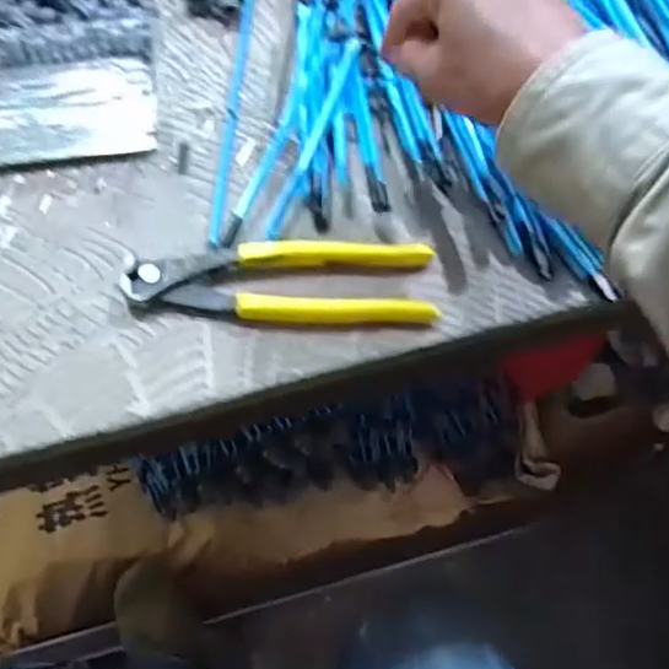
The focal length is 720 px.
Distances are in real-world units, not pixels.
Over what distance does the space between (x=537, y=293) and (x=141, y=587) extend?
68.3 cm

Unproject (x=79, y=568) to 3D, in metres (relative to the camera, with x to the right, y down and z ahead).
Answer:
(-0.322, 0.295, 0.873)

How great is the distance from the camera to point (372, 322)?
1.277ft

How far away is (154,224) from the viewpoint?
0.42 meters

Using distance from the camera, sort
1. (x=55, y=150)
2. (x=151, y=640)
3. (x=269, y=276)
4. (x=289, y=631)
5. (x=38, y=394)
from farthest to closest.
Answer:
(x=289, y=631), (x=151, y=640), (x=55, y=150), (x=269, y=276), (x=38, y=394)

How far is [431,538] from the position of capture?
99.4 centimetres

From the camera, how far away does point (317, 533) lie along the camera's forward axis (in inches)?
36.95

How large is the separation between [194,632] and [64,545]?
0.659 feet

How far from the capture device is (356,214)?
0.43 metres

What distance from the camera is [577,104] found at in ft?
0.88

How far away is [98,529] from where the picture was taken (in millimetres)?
883

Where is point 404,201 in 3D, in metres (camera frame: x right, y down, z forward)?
(0.041, -0.078, 0.437)

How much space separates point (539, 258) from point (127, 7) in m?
0.31

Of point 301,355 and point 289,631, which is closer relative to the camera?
point 301,355

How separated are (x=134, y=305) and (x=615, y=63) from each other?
25.4cm

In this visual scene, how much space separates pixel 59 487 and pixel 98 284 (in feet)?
1.98

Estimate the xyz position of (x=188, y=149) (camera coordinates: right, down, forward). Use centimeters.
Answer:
(-9.1, -11.3, 45.2)

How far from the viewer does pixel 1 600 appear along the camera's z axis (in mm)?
863

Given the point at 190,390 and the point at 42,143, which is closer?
the point at 190,390

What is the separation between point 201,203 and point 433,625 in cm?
80.6

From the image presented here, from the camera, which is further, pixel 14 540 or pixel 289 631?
pixel 289 631

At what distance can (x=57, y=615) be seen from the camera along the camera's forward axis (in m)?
0.87

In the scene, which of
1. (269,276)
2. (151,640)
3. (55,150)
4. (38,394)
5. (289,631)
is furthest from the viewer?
(289,631)
